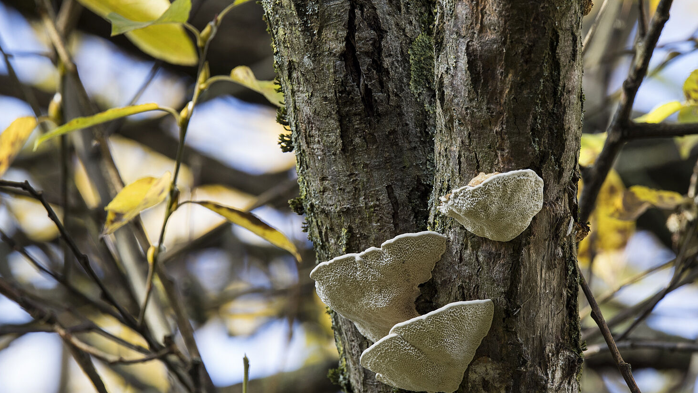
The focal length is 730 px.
**How far away from the viewer does the cluster of shelf fungi sit?**
29.0 cm.

**Tell me the distance from the camera to the fan-shaped fungus cap located at (379, 281).**
About 30.4 cm.

